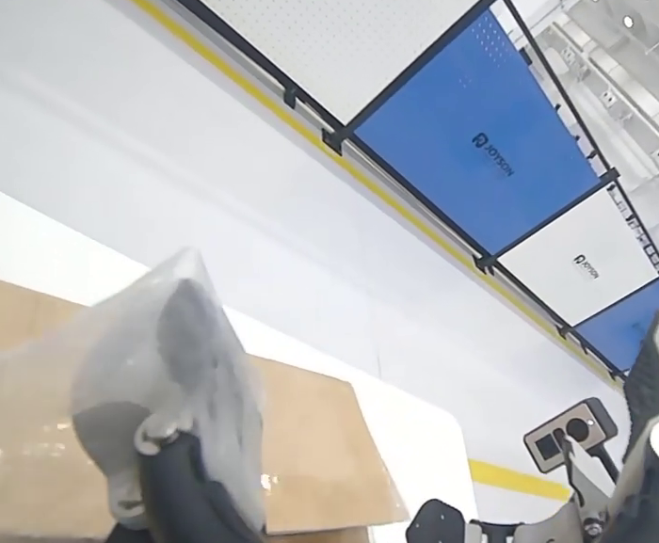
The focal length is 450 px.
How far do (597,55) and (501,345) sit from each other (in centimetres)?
499.9

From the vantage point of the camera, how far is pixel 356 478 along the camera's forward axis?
29.8cm

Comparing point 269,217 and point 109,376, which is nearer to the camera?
point 109,376

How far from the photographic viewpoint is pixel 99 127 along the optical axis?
1.469m

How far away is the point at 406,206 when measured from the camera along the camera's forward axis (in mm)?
2731

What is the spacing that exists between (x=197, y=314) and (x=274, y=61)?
233.3 centimetres

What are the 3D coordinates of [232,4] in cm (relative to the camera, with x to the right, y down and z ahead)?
(-40.9, -113.5, 204.7)

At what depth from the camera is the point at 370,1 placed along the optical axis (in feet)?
6.573

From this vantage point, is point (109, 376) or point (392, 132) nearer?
point (109, 376)

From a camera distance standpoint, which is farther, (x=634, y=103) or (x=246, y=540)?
(x=634, y=103)

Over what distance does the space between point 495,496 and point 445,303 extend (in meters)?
1.030

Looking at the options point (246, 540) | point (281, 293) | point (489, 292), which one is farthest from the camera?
point (489, 292)

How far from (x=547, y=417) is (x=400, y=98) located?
6.711ft

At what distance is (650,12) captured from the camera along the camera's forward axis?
5210 millimetres

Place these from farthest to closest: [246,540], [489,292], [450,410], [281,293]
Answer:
[489,292] > [450,410] > [281,293] > [246,540]

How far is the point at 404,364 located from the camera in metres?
1.845

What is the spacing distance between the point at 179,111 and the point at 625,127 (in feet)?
18.061

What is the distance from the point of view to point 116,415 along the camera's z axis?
0.272 feet

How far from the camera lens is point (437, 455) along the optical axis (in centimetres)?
63.7

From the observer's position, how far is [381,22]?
2.061 metres

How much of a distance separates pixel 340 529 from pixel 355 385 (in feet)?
1.118

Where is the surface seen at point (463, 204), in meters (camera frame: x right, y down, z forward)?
(0.839, -0.425, 2.754)

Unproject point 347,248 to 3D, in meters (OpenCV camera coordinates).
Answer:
(0.087, -0.101, 2.056)
